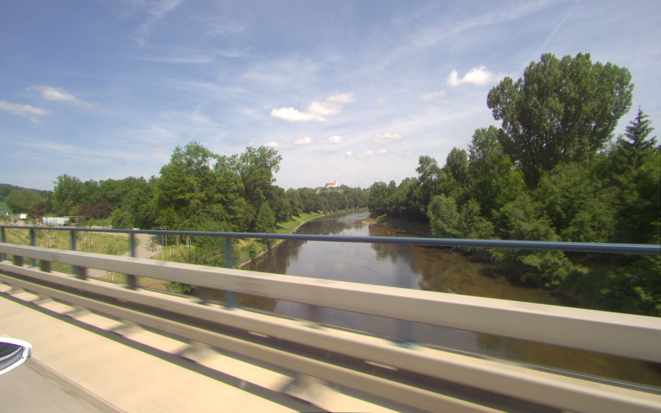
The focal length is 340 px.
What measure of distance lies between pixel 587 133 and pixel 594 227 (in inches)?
1001

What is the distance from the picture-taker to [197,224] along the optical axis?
64143mm

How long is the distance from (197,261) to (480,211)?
57.0 meters

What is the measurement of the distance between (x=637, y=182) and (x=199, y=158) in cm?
6955

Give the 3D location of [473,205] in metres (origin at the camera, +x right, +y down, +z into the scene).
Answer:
(28.67, -1.31, 68.17)

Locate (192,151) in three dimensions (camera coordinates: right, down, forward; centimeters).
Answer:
(-2851, -1219, 6965)

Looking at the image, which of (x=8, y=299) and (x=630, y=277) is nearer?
(x=8, y=299)

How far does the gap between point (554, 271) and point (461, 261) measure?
92.7ft

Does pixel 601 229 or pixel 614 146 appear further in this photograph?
pixel 614 146

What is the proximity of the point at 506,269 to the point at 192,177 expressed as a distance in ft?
196

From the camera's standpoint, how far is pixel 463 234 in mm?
71818

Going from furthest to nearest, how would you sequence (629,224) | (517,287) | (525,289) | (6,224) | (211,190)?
(211,190) → (525,289) → (517,287) → (629,224) → (6,224)

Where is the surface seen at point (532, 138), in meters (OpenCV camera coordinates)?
(41.76, -14.68, 69.91)

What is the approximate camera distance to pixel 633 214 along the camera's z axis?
30811 mm

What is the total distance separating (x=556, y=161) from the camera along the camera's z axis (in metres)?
60.5

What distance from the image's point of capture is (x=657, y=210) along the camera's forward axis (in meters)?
30.2

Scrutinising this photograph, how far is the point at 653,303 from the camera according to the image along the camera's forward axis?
80.4 ft

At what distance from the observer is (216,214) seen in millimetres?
69797

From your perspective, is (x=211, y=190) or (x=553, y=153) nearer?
(x=553, y=153)

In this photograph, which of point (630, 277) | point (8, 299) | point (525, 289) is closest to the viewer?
point (8, 299)

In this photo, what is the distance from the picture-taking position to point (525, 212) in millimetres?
47983

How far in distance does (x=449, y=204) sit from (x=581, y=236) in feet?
116

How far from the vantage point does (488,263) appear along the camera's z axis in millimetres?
62724
